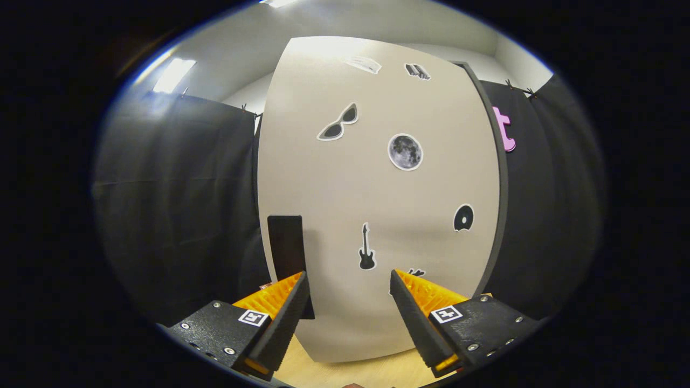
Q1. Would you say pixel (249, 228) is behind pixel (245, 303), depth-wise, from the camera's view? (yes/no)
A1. yes

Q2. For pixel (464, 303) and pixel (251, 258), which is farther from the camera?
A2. pixel (251, 258)

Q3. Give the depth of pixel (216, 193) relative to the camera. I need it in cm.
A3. 77.4 cm

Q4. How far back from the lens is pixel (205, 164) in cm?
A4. 69.9 cm

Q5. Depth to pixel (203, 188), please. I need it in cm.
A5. 69.5 cm

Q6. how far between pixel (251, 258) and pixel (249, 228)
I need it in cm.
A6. 21.0 cm

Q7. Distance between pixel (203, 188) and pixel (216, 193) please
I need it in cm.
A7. 9.4 cm

